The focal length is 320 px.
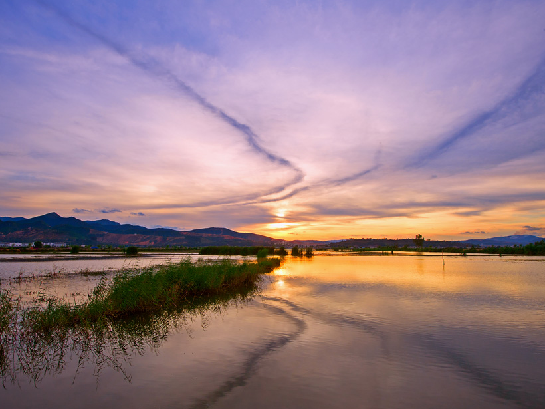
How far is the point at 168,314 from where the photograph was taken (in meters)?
14.7

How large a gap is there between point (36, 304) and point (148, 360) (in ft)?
32.8

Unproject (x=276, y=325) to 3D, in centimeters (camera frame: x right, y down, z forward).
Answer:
(16, 500, 1307)

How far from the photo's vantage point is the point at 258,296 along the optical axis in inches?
797

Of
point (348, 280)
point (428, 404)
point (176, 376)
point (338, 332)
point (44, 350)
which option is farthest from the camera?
point (348, 280)

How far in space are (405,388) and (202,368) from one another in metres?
5.05

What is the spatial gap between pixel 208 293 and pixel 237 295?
194 centimetres

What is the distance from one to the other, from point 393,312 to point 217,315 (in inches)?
330

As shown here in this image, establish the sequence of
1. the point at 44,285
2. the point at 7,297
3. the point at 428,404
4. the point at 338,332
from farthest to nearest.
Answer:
1. the point at 44,285
2. the point at 7,297
3. the point at 338,332
4. the point at 428,404

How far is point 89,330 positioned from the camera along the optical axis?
11.6m

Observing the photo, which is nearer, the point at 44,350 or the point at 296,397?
the point at 296,397

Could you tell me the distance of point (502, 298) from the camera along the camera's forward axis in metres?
19.4

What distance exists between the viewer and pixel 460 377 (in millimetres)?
8090

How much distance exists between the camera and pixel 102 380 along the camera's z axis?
7.65 metres

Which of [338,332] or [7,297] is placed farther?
[7,297]

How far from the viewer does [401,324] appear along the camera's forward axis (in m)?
13.1

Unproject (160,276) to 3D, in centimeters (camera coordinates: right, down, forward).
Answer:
(-664, 434, 1869)

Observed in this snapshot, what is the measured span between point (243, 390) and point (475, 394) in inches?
204

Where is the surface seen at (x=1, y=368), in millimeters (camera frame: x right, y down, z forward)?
(-7171, 4351, 8185)

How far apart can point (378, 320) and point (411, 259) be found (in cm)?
5621

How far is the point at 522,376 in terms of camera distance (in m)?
8.23

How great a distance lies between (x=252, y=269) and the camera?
94.2 feet

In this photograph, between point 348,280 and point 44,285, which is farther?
point 348,280
